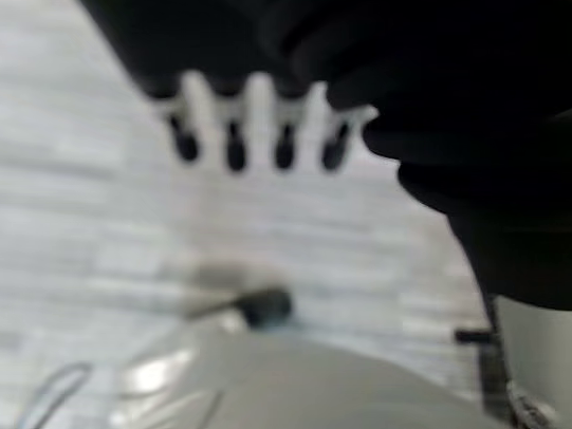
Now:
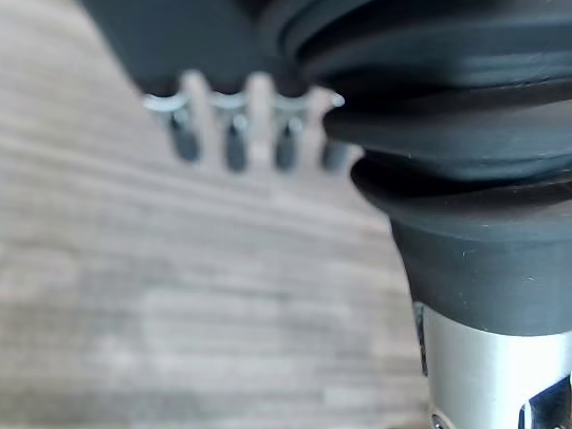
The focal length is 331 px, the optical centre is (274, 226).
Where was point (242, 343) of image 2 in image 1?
[337, 255]
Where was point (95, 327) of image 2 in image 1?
[248, 236]
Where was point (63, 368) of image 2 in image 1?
[233, 256]
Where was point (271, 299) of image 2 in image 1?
[359, 227]
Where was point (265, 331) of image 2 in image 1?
[354, 248]
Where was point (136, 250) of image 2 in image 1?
[268, 192]
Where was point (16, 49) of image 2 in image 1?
hidden
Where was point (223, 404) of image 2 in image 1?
[324, 289]
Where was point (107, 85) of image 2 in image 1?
hidden
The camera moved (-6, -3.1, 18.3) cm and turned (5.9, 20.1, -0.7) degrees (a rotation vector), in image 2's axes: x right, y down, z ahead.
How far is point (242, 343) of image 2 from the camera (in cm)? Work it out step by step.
Same point in image 1: (337, 255)
Lens distortion: small
Corrected for the turn = (337, 255) rotated by (-5.9, -20.1, 0.7) degrees = (219, 290)
Disparity in y = 290 - 343 = -53 px
Pixels from centre = 290 - 226 = 64 px
Depth = (focal length * move down - pixels from centre * move ahead) / disparity = (331 * (-3.1) - 64 * 18.3) / (-53) = (-1026.1 - 1171.2) / (-53) = -2197.3 / (-53) = 41.5 cm
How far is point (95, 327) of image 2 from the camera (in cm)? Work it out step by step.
Same point in image 1: (248, 236)
Lens distortion: small
Corrected for the turn = (248, 236) rotated by (-5.9, -20.1, 0.7) degrees = (121, 272)
Disparity in y = 272 - 327 = -55 px
Pixels from centre = 272 - 226 = 46 px
Depth = (focal length * move down - pixels from centre * move ahead) / disparity = (331 * (-3.1) - 46 * 18.3) / (-55) = (-1026.1 - 841.8) / (-55) = -1867.9 / (-55) = 34.0 cm
